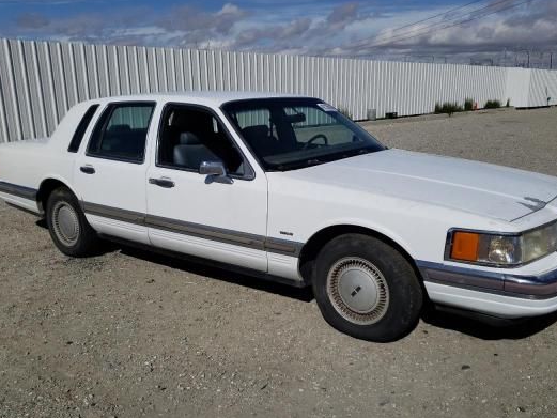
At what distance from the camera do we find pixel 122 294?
4626 millimetres

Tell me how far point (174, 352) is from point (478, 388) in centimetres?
191

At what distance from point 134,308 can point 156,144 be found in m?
1.32

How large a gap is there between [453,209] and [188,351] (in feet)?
6.32

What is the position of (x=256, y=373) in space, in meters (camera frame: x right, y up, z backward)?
(-0.14, -1.01, -3.37)

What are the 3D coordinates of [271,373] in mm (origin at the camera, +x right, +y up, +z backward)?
(-45, -1007, -3366)

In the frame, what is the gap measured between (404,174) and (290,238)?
0.92 m

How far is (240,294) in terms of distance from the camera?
457 cm

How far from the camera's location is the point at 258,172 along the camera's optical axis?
393 centimetres

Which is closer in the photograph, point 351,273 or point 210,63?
point 351,273

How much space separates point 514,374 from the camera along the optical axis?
3277 mm

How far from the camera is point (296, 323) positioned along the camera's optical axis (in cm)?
403

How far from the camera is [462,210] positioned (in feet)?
10.5

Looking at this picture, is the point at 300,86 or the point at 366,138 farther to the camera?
the point at 300,86

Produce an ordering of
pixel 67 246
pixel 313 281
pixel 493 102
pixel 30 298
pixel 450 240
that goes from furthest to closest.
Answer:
pixel 493 102 > pixel 67 246 > pixel 30 298 > pixel 313 281 > pixel 450 240

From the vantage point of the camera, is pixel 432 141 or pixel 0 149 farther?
pixel 432 141

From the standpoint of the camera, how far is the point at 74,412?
9.92ft

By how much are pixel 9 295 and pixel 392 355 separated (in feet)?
10.4

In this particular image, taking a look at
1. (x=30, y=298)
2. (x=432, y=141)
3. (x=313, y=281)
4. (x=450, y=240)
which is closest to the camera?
(x=450, y=240)

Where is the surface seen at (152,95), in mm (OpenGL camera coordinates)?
(-1095, 984, -4845)

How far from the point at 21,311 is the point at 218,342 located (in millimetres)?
1678

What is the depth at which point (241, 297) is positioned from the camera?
177 inches

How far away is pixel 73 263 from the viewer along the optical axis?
17.7 feet
